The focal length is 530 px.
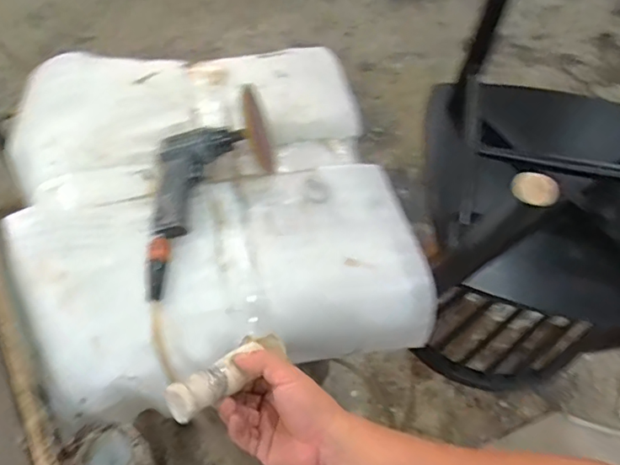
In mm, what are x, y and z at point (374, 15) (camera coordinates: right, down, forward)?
(212, -722, 1768)

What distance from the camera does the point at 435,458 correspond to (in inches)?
16.14

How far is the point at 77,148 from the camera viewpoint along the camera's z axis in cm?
71.3

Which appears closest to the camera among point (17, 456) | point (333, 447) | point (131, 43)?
point (333, 447)

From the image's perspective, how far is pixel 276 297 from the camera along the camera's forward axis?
647 mm

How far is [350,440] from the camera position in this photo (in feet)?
1.44

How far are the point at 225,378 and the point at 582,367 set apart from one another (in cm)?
115.4

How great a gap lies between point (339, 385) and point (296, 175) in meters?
0.75

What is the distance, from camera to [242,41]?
1.72m

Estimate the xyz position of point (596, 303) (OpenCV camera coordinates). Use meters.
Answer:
(0.428, 0.107, 0.820)

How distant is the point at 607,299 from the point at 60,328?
772 millimetres

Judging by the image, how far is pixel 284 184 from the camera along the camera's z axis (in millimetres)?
697

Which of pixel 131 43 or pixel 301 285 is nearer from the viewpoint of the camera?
pixel 301 285

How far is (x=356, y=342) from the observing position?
2.212 feet

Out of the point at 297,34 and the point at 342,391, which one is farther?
the point at 297,34

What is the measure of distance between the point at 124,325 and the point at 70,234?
0.460ft

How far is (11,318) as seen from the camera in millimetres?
615

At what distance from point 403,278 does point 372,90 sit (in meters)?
1.20

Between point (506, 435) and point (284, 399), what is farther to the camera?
point (506, 435)

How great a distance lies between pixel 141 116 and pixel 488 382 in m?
0.88

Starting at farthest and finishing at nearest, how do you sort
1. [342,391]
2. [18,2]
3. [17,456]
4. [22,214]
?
[18,2]
[342,391]
[22,214]
[17,456]

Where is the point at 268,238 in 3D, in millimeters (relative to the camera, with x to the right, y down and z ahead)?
(-53, 8, 657)

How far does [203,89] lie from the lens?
0.78m
